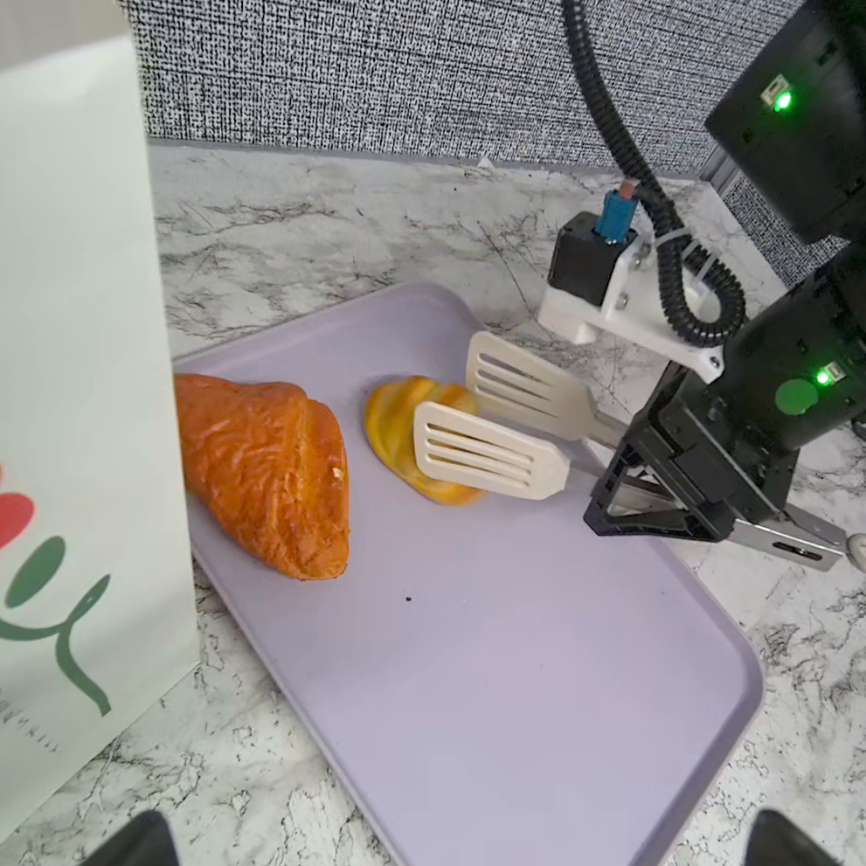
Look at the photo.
Operator: Whether the reddish-brown croissant @ (266,476) is to the gripper's right. True or false?
Robot: false
Operator: How far forward along the tool axis does the lilac tray @ (497,699) sit relative to the gripper's fingertips? Report lengths in centimeters. Roughly is fine.
Robot: 19
Operator: would 10 cm of forward travel leave the gripper short of the reddish-brown croissant @ (266,476)
True or false?
Robot: true
Operator: to reach the lilac tray @ (497,699) do the jaws go right? True or false?
Robot: true
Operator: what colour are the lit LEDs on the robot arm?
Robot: bright green
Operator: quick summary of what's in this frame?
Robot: A black robot arm with slotted tongs is reaching over a yellow bread-like item on a tray that also holds a large croissant, with a paper bag standing at the left.
